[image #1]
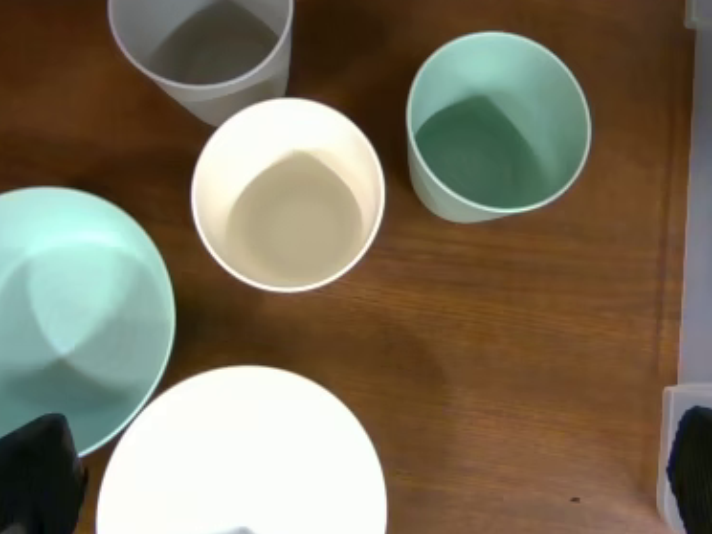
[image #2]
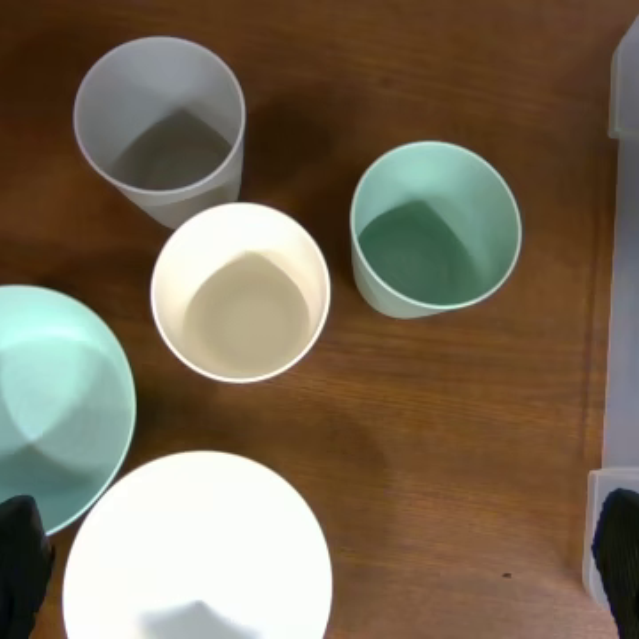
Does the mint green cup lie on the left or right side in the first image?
Right.
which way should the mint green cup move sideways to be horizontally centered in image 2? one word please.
Left.
